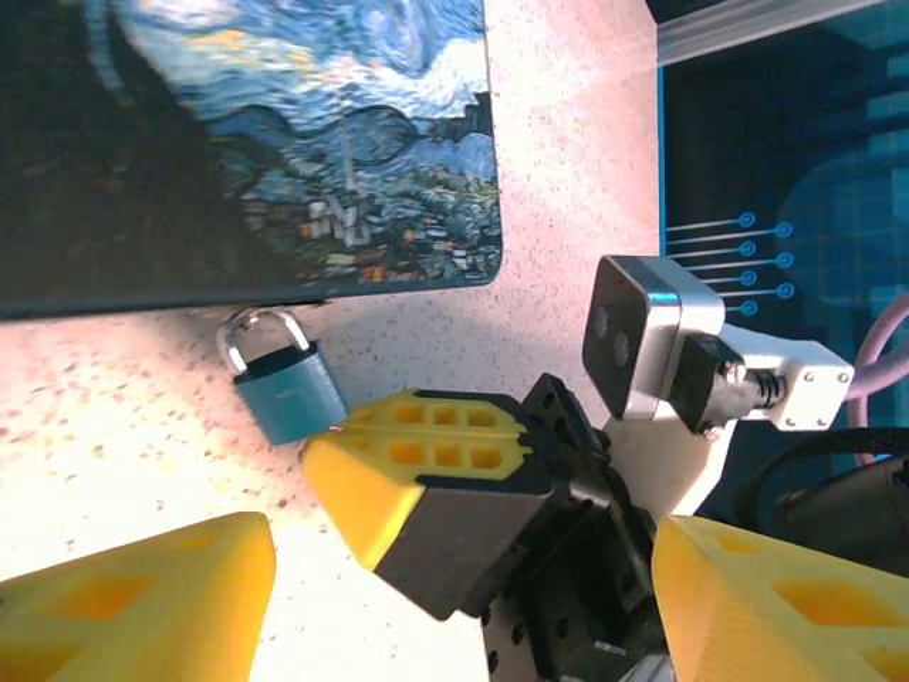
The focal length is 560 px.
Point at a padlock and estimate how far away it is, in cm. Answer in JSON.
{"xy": [291, 395], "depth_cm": 14.8}
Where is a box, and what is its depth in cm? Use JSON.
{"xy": [256, 142], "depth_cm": 10.8}
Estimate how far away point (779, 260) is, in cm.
65.5
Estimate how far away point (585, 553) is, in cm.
16.7
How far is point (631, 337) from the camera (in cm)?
15.7
